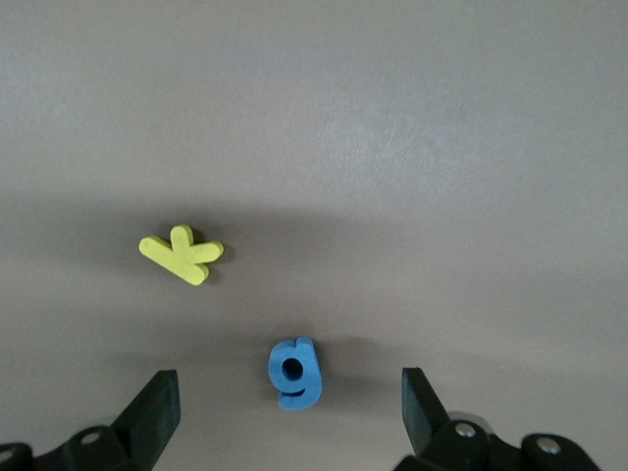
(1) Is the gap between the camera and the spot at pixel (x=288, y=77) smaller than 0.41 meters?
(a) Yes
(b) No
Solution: a
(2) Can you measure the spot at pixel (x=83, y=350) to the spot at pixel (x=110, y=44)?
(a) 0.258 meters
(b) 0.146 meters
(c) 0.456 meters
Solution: b
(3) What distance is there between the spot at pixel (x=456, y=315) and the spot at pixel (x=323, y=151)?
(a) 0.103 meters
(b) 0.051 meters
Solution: a
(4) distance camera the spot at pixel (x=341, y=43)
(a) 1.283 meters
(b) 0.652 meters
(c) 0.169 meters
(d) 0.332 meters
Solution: c
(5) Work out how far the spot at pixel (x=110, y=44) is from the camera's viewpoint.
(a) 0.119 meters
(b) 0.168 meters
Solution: b
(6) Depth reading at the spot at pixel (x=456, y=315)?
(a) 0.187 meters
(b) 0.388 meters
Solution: a
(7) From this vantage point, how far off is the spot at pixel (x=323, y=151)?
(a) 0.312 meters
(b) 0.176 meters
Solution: b
